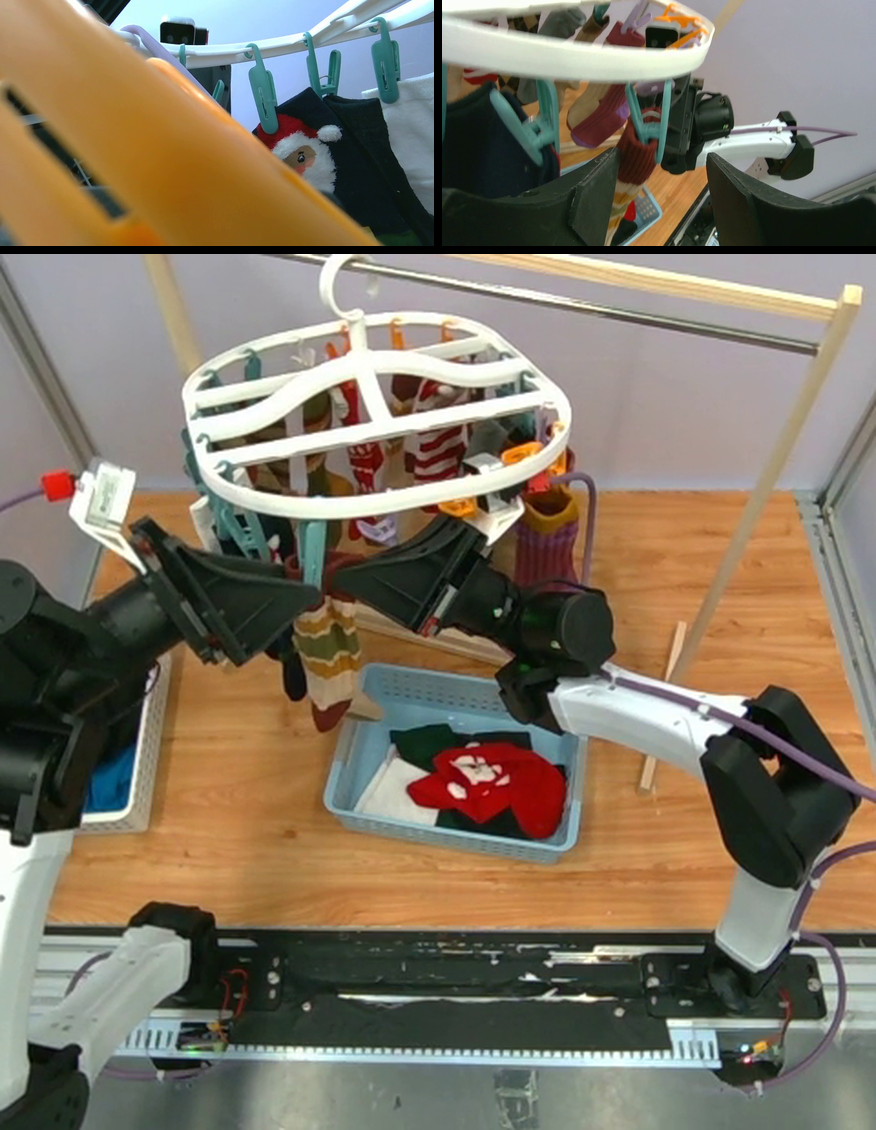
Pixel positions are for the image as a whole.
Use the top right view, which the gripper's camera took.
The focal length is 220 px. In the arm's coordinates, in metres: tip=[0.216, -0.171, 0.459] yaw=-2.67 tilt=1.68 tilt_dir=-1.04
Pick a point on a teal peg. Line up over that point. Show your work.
Teal peg: at (647, 127)
Going straight down, the gripper lands at: (642, 174)
Gap right in the picture ≈ -0.008 m, ignoring height (the point only appears right of the landing spot because of the viewpoint)
Gap up in the picture ≈ 0.028 m
Picture right, in the arm's axes = (cos(yaw), sin(yaw)) = (cos(-2.67), sin(-2.67)) = (-0.891, -0.454)
Picture up, in the arm's axes = (-sin(yaw), cos(yaw)) = (0.454, -0.891)
Move = gap right * picture right + gap up * picture up = -0.008 * (-0.891, -0.454) + 0.028 * (0.454, -0.891) = (0.020, -0.021) m
Target = tip + move = (0.216, -0.171) + (0.020, -0.021) = (0.236, -0.192) m
Length of the move = sqrt(0.020^2 + (-0.021)^2) = 0.029 m
Lined up to begin with (within 0.02 m)? 0.029 >= 0.02, so no
